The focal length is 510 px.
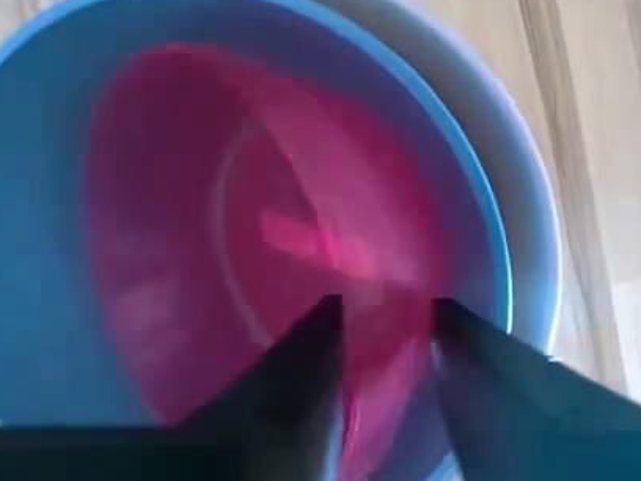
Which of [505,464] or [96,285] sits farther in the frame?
[96,285]

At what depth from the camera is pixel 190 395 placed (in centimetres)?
18.1

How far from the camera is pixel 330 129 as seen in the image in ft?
0.499

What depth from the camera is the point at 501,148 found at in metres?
0.143

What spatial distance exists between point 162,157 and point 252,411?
134mm

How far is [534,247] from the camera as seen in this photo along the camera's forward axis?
140 mm

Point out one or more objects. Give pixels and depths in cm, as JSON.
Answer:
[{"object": "blue bowl", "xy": [13, 268], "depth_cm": 15.5}, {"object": "red bowl", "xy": [264, 252], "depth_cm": 18.8}]

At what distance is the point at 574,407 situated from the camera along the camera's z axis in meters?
0.060

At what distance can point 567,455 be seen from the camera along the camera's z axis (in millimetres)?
54

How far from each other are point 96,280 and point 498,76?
0.181 metres

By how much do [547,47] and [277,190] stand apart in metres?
0.133

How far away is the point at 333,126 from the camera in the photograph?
15.1cm

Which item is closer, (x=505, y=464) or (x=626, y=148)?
(x=505, y=464)

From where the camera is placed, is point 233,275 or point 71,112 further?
point 233,275

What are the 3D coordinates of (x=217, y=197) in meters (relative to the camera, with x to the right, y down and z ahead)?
(-0.037, -0.016, 0.188)

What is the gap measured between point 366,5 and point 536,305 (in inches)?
3.78

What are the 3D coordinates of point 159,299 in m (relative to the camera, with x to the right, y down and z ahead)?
(-0.058, 0.021, 0.185)

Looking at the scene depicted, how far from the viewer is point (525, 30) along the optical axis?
0.697 ft
